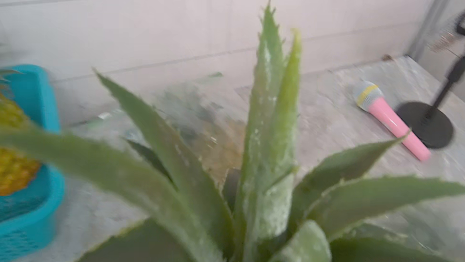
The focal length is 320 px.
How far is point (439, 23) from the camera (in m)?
0.763
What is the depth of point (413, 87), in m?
0.710
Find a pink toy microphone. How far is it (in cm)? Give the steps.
Location: (390, 119)
Edge pixels: (355, 83), (429, 157)
Apparent size = √((429 − 355)² + (157 − 83)²) = 105 px
Physical size ≈ 18.7 cm
Distance = focal length × physical size / apparent size = 320 × 18.7 / 105 = 57.0 cm
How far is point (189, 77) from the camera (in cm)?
60.1
